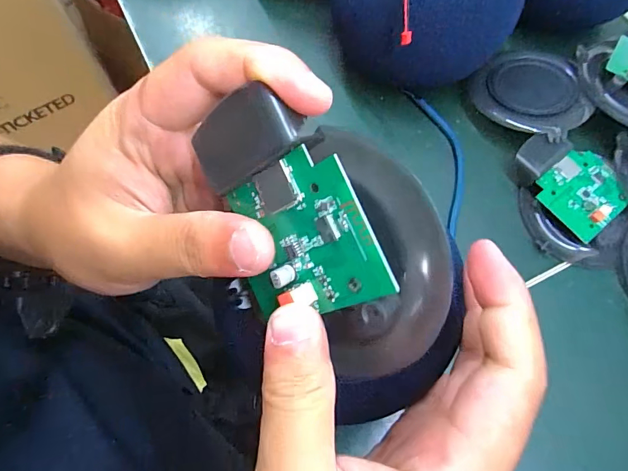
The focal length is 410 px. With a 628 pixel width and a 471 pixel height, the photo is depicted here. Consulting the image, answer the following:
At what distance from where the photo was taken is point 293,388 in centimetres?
13.4

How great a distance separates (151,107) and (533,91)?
11.48 inches

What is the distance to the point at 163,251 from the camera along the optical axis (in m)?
0.150

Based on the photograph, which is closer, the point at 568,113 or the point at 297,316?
the point at 297,316

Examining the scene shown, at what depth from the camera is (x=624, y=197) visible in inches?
11.56

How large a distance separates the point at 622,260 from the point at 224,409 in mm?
360

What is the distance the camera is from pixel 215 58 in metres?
0.132

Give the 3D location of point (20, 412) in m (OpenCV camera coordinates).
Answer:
(-0.165, 0.100, 0.231)

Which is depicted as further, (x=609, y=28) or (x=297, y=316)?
(x=609, y=28)

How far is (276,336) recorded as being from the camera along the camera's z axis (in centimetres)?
14.1

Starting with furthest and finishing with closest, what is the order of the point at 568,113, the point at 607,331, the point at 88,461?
the point at 568,113
the point at 607,331
the point at 88,461

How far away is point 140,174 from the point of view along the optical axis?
16.3 centimetres

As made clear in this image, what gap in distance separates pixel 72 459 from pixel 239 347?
0.187 metres

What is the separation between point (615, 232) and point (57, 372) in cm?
38.8

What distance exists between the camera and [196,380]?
391mm

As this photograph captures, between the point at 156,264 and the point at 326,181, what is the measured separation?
72 millimetres

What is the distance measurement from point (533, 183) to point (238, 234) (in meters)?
0.244

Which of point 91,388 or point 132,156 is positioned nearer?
point 132,156

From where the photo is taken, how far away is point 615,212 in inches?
11.39

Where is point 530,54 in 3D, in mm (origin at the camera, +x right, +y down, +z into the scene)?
(177, -148, 340)

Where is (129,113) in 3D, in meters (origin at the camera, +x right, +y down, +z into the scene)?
(-0.067, -0.044, 0.150)

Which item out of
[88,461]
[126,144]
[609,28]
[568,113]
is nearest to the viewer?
[126,144]

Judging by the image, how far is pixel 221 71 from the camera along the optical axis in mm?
133
